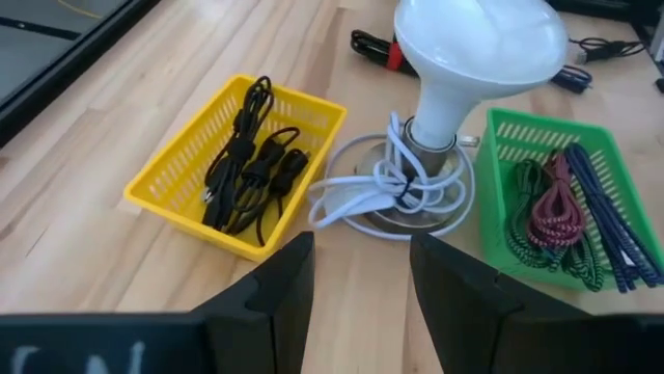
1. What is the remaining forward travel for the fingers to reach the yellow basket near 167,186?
0.146m along the approach axis.
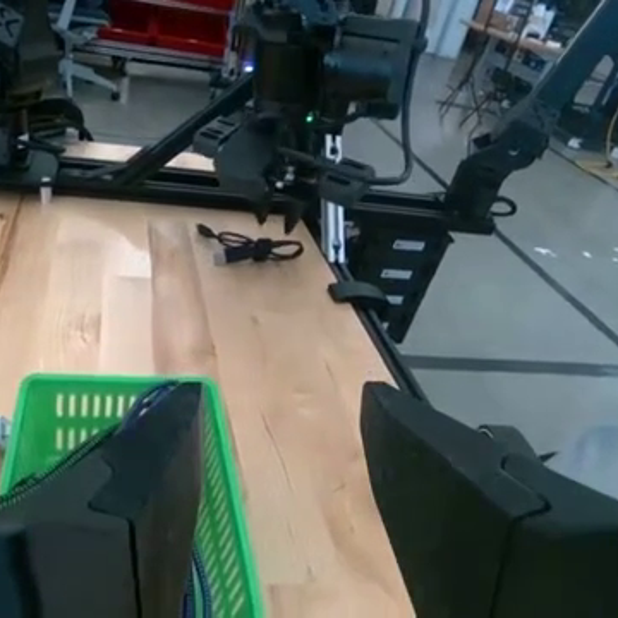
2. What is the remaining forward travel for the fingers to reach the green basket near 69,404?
0.196m along the approach axis.
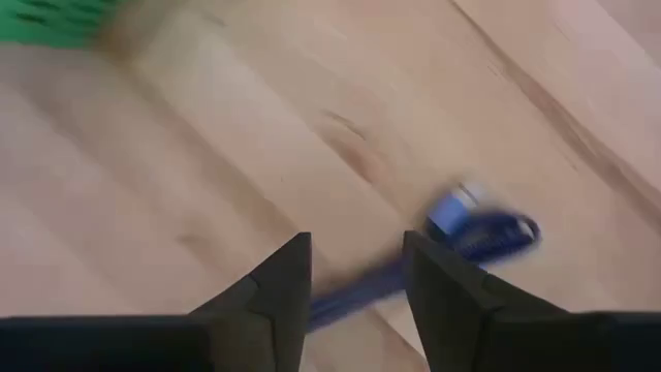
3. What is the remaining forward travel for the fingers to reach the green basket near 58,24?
0.069m along the approach axis.
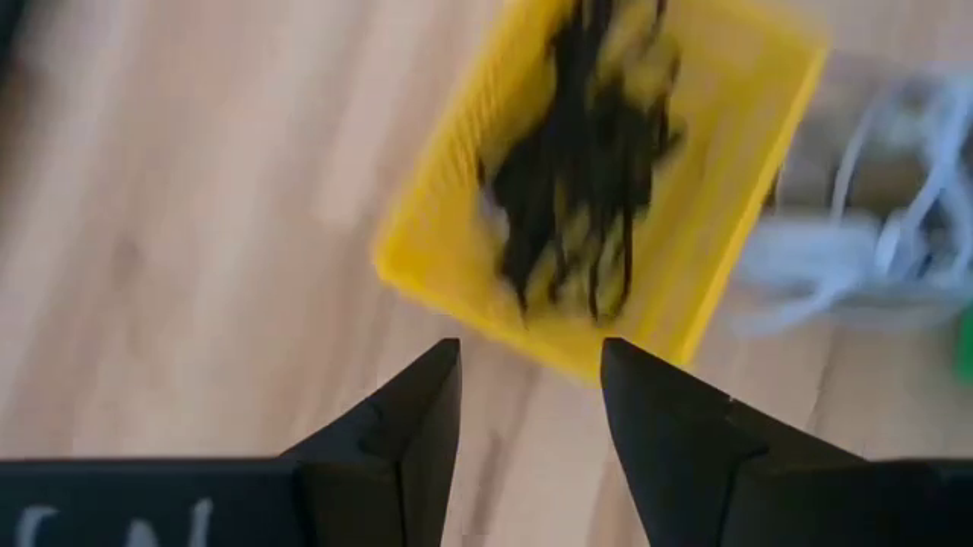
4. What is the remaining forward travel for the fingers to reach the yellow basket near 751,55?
0.119m along the approach axis.
